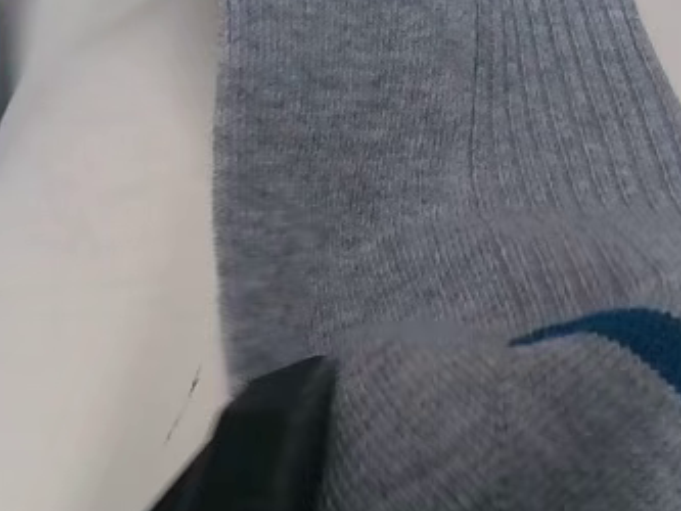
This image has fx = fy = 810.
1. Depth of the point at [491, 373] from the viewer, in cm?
7.6
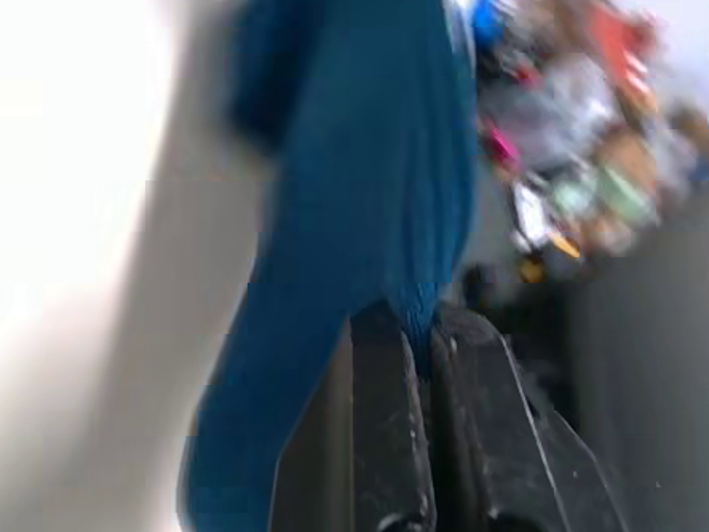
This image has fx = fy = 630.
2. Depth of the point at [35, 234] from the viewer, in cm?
12.9
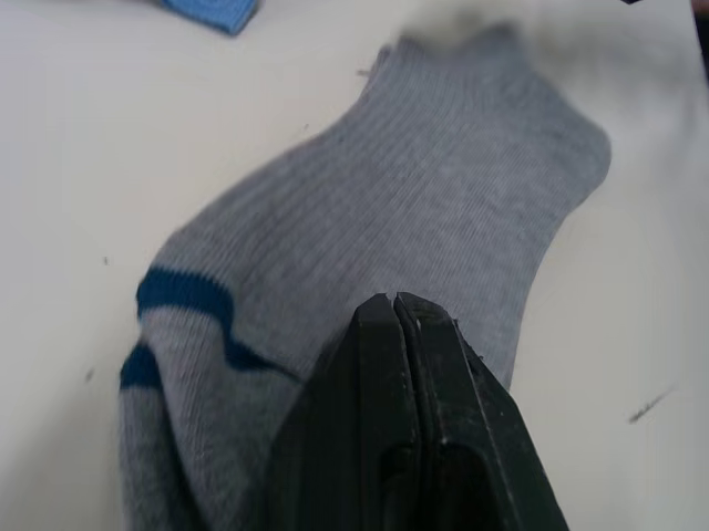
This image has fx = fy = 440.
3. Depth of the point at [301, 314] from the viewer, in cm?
9.2
